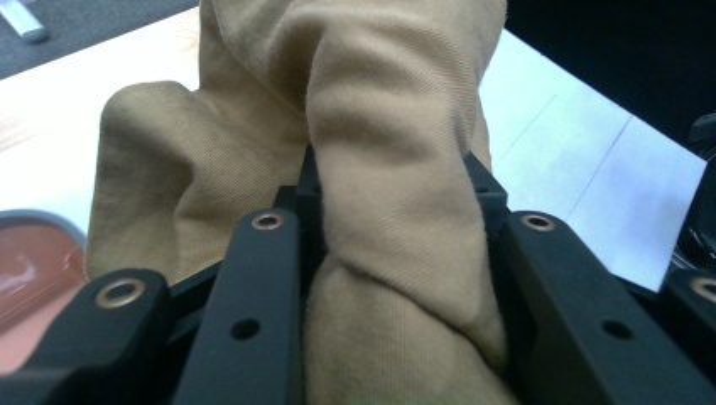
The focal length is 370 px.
<question>depth of the surface at (478,257)
Measure in inches. Roughly is fine. Just the number.</question>
<answer>3</answer>
<question>Guess how far the surface at (602,110) is from the lens. Measure in inches. Roughly is fine. Just the number.</question>
<answer>19</answer>
<question>Say which is nearer to the lens: the surface at (78,262) or the surface at (542,103).</question>
<answer>surface at (78,262)</answer>
